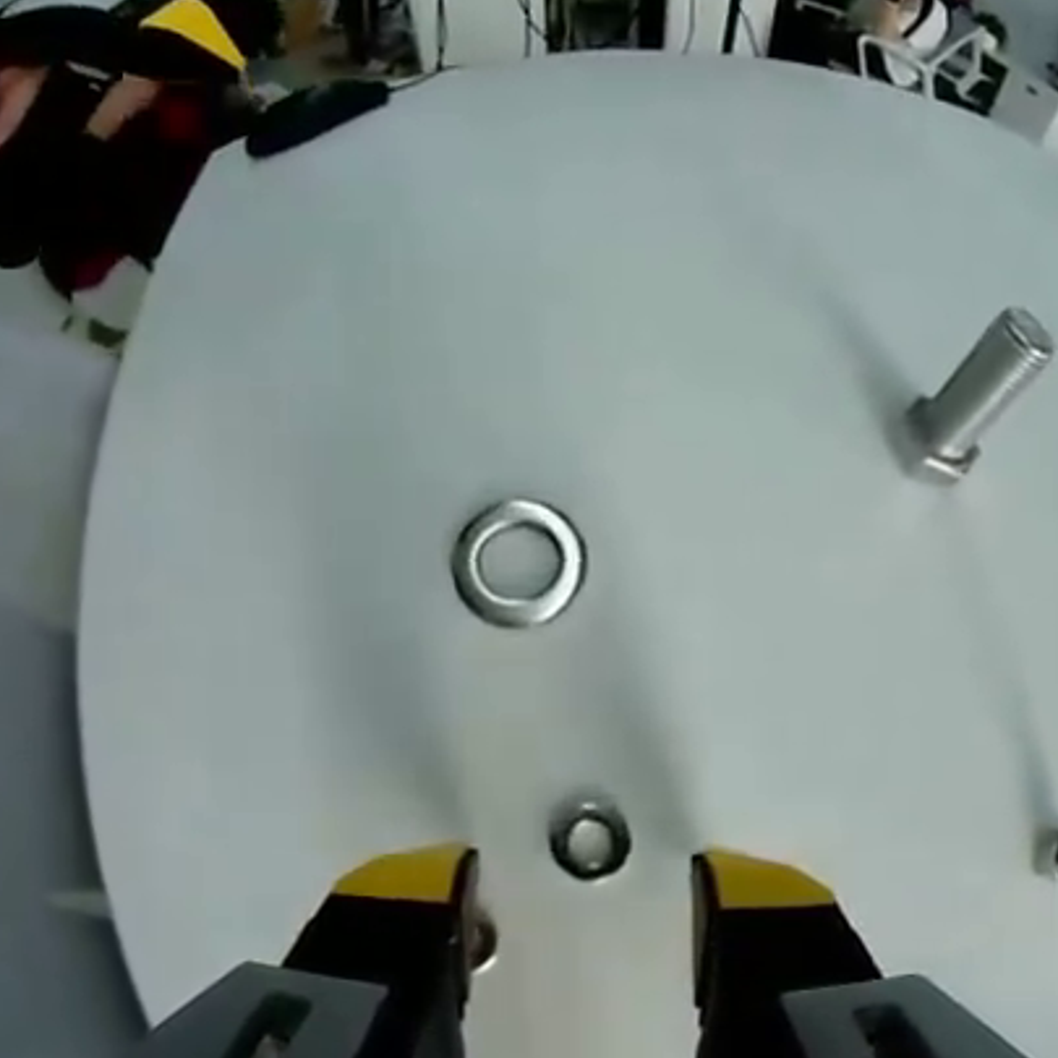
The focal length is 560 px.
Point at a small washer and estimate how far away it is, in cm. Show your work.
Location: (521, 513)
Endpoints: (472, 611), (565, 518)
Size in the image = √((565 − 472)² + (611 − 518)²) = 132 px
True size ≈ 3.4 cm
Depth = focal length × true size / size in the image = 560 × 3.4 / 132 = 14.4 cm
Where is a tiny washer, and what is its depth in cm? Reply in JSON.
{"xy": [589, 813], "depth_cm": 12.6}
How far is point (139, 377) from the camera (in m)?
0.178
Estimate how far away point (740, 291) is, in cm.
17.5
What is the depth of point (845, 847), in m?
0.120
